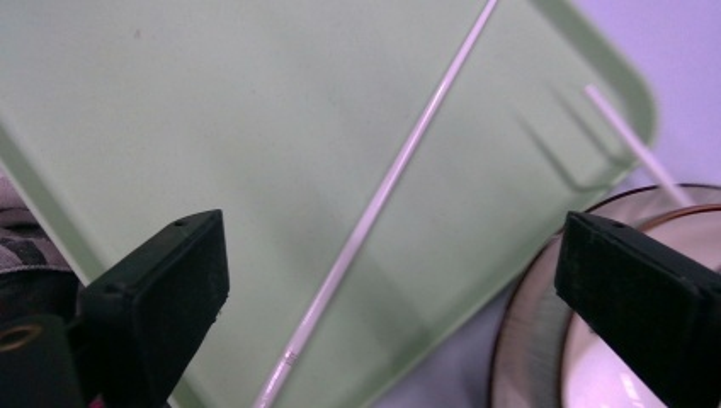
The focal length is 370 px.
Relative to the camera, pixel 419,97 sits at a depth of 18.8 centimetres.
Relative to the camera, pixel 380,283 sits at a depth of 17.4 centimetres.
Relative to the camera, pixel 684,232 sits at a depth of 11.6 centimetres.
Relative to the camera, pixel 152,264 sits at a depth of 6.5 centimetres.
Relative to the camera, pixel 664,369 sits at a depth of 6.5 centimetres.
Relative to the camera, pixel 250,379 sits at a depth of 16.4 centimetres.
